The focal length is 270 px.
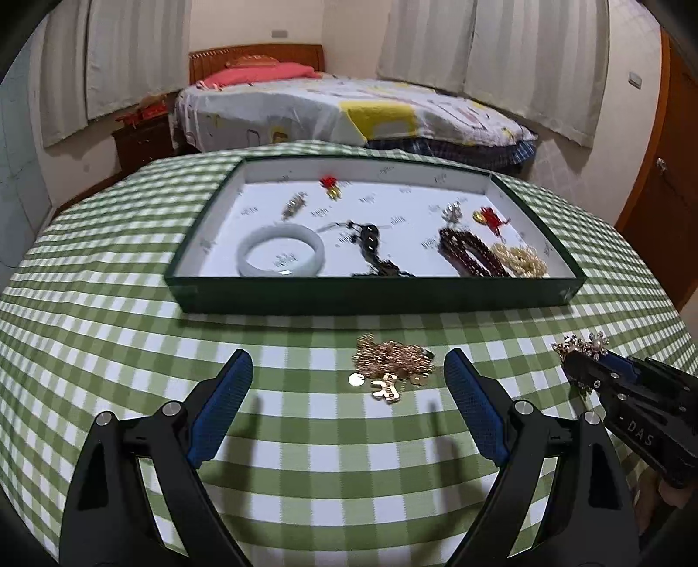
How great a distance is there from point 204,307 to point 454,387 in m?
0.153

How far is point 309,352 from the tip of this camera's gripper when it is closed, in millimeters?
31

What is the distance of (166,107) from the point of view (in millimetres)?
1294

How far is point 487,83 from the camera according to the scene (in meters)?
1.155

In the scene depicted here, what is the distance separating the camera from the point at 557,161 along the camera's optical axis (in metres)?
1.125

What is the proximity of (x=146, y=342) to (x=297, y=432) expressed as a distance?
118 millimetres

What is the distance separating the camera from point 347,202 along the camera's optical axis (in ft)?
0.897

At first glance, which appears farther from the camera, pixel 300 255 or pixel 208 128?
pixel 208 128

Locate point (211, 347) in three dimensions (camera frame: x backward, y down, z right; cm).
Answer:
(-14.6, 4.0, -8.4)

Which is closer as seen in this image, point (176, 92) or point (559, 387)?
point (559, 387)

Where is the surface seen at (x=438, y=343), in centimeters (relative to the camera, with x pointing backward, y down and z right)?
(-16.1, 3.9, 5.6)

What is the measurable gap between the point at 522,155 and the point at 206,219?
4.985 feet

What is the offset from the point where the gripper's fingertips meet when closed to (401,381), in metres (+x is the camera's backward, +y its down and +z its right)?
(-0.011, 0.021, 0.029)

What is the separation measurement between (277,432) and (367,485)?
0.168ft

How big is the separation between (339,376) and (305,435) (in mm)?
38

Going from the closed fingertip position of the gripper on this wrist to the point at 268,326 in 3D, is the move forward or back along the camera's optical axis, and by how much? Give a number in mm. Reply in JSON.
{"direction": "forward", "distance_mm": 31}

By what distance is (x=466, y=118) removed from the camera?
0.836 m

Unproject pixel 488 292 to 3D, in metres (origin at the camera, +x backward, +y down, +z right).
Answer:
(-0.164, 0.007, 0.094)

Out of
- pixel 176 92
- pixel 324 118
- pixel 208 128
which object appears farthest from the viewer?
pixel 176 92

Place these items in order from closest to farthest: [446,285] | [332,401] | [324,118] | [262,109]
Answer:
[332,401] → [446,285] → [324,118] → [262,109]

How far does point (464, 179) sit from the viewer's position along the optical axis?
0.317m

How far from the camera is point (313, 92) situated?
0.579 m

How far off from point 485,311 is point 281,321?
146 millimetres

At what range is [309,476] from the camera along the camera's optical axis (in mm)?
101

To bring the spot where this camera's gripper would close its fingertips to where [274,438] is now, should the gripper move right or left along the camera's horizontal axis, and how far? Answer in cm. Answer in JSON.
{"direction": "left", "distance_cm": 3.7}

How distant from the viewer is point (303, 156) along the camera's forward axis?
0.290 metres

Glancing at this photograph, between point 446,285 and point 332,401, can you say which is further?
point 446,285
